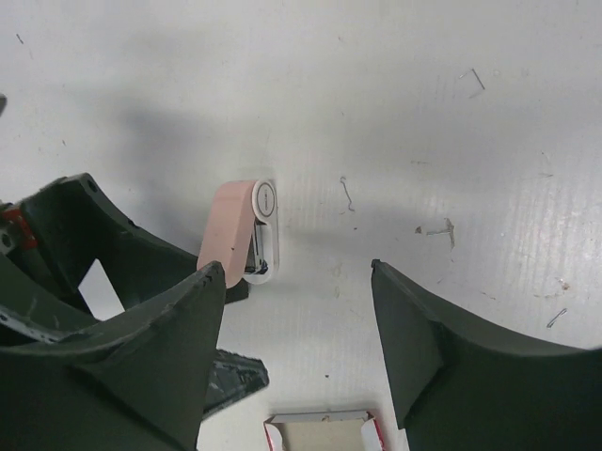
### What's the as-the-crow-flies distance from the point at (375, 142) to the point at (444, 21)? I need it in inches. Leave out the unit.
2.7

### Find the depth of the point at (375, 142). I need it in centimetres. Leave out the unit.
20.6

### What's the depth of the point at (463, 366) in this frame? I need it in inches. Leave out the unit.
2.7

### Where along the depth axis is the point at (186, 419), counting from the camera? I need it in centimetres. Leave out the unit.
10.1

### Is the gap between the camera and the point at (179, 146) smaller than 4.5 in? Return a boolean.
false

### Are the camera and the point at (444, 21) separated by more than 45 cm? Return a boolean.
false

